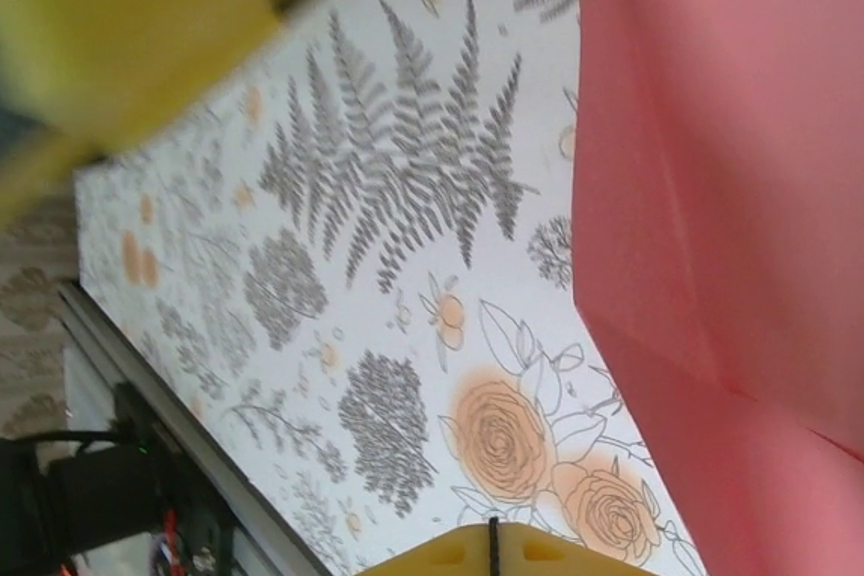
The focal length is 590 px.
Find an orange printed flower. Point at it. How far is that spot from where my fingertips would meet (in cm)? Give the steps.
Where the fingertips would meet: pixel (494, 551), depth ≈ 9.3 cm
Orange printed flower: pixel (498, 433), depth ≈ 18.4 cm
Forward = object depth − fingertip depth = 18.4 − 9.3 = 9.1 cm
Right of the fingertips ≈ 0.2 cm
Down from the fingertips ≈ -0.2 cm
Straight-line distance = √(forward² + right² + down²) = √(9.1² + 0.2² + (-0.2)²) = 9.1 cm
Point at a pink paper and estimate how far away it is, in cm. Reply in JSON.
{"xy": [769, 199], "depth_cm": 12.1}
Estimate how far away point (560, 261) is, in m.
0.16
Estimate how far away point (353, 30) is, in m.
0.21
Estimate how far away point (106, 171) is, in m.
0.44
